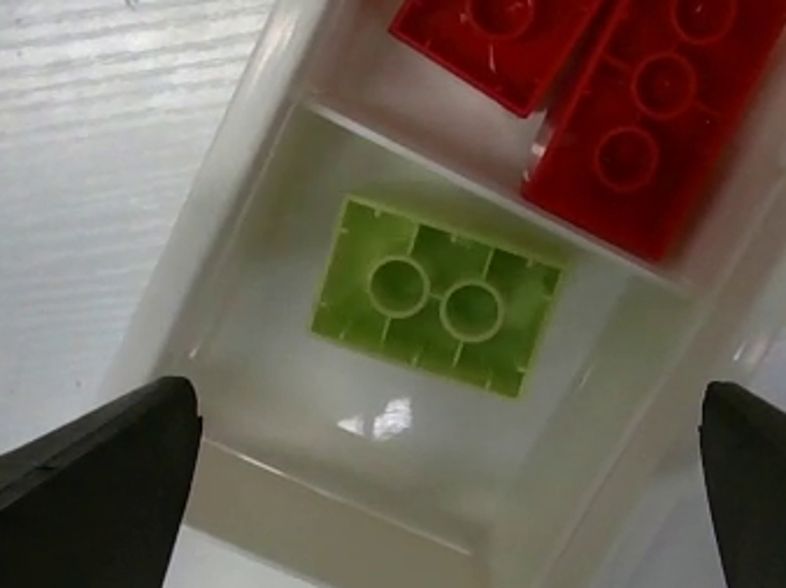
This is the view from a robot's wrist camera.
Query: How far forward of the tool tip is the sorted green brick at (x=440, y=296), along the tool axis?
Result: 40 mm
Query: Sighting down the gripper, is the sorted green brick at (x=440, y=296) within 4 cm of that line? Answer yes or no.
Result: yes
